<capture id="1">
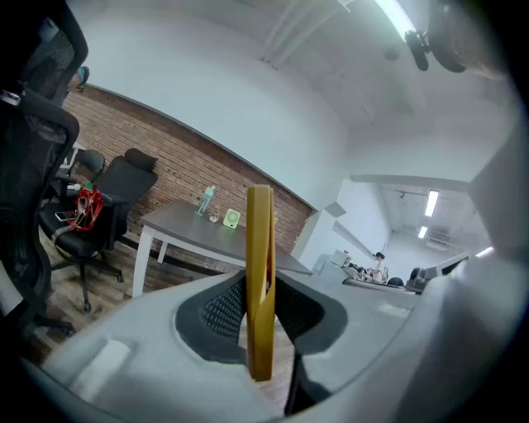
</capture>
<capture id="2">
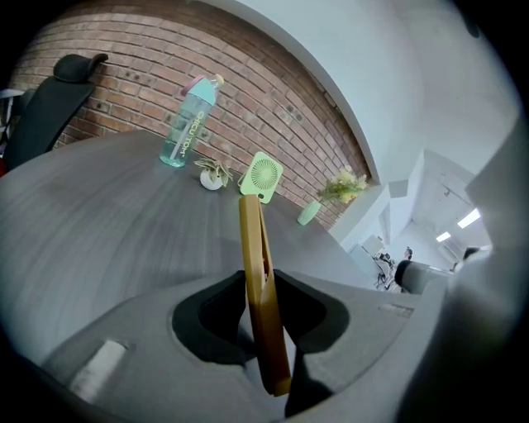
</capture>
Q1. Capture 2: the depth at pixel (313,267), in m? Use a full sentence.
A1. The estimated depth of pixel (313,267) from the camera is 0.31 m.

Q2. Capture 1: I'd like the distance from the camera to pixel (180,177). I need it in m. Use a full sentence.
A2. The depth at pixel (180,177) is 1.12 m.

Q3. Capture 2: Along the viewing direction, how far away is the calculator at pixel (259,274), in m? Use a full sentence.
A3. The camera's distance to the calculator at pixel (259,274) comes out to 0.09 m.

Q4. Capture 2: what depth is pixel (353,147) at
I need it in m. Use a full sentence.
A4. The distance between the lens and pixel (353,147) is 0.80 m.

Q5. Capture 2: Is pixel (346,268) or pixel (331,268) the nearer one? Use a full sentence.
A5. Of pixel (346,268) and pixel (331,268), the one in front from the camera's view is pixel (331,268).

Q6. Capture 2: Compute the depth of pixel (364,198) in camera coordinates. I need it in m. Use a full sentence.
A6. Pixel (364,198) is at a depth of 1.09 m.

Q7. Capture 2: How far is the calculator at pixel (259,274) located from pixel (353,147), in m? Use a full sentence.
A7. Between the calculator at pixel (259,274) and pixel (353,147), the distance is 1.14 m.

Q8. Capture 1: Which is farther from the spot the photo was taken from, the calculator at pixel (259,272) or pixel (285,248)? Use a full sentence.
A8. Of the calculator at pixel (259,272) and pixel (285,248), the one with the larger depth is pixel (285,248).

